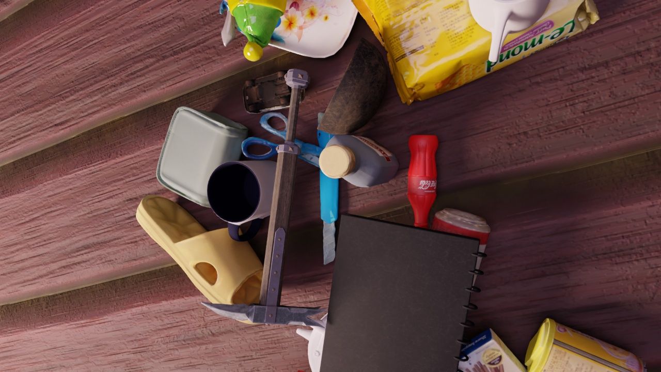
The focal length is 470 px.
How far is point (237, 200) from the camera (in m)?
0.606
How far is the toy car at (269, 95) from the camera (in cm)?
65.7
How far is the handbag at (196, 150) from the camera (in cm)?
68.1
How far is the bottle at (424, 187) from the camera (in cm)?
59.4
